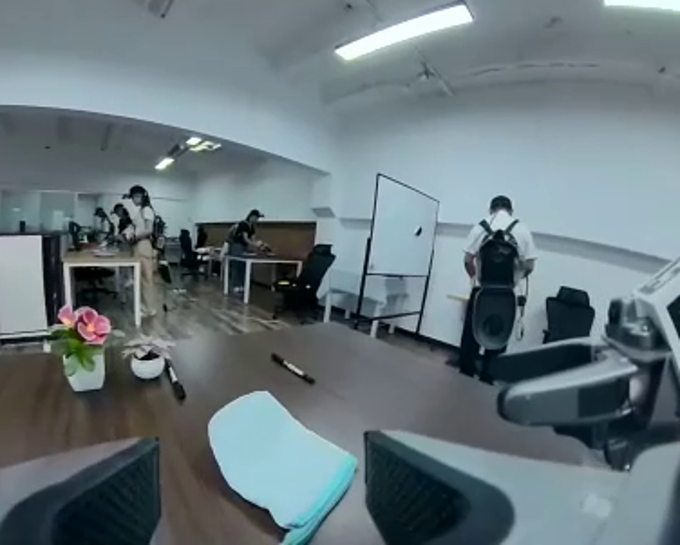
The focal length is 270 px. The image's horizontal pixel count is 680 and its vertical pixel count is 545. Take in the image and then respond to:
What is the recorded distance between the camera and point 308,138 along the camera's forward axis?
3.448 metres

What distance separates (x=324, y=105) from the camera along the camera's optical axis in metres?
3.599

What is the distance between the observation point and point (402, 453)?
0.072 meters

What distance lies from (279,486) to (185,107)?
3093 millimetres

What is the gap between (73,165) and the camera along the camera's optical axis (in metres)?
2.988

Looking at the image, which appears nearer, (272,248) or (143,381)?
(143,381)

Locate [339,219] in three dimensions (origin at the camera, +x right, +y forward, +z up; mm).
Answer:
(1, 3877, 735)

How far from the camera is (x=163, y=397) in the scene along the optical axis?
35.4 centimetres

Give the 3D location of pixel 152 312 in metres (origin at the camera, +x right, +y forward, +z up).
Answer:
(-2.092, 2.571, -0.430)

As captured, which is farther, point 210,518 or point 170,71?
point 170,71

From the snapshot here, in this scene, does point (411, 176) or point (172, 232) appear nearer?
point (411, 176)

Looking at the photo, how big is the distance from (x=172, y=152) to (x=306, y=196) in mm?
2639

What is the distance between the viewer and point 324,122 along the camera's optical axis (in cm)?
363.2

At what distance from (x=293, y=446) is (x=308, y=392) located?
0.575ft

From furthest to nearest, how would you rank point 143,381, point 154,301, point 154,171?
1. point 154,171
2. point 154,301
3. point 143,381

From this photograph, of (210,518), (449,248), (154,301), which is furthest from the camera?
(449,248)

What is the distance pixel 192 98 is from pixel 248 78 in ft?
2.536

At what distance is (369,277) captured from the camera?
305.5 centimetres

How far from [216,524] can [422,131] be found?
3737 mm

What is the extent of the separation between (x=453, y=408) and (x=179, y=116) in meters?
3.033

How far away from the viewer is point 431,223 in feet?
10.029

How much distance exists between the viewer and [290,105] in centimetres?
318.7

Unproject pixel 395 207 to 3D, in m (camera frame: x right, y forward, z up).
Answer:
(0.510, 2.549, 0.591)
